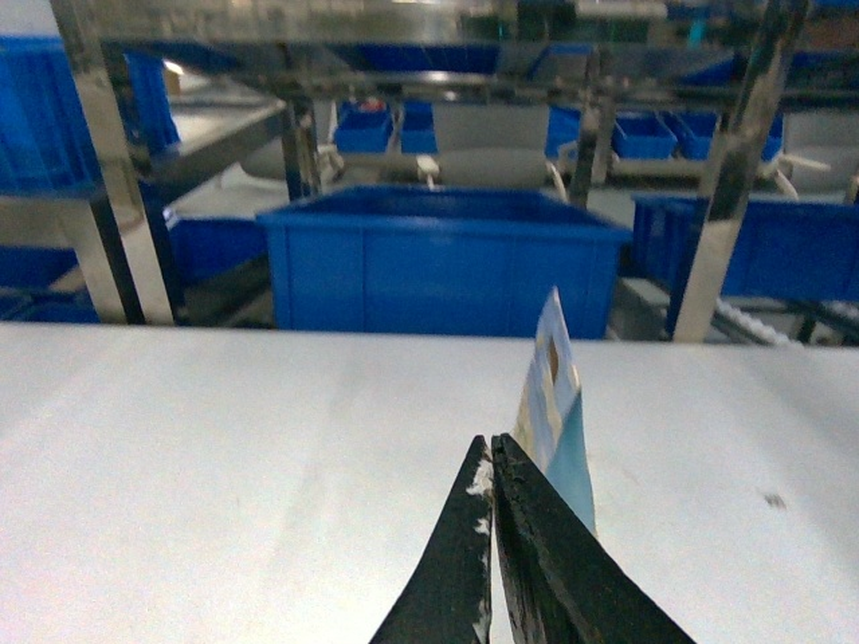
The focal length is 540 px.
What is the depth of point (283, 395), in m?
0.54
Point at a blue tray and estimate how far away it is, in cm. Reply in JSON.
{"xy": [380, 258], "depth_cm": 67.6}
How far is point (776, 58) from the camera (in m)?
0.49
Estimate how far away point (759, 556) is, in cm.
39.0
